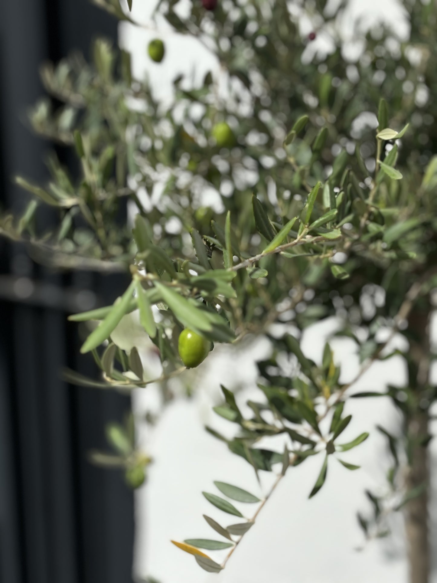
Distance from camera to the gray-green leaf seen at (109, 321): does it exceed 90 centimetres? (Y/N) N.
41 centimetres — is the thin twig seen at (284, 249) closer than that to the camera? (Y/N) N.
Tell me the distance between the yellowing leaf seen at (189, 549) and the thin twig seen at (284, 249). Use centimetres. 20.8
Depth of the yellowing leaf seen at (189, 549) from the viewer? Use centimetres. 56.1
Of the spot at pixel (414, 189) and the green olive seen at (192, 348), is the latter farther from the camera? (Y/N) N.
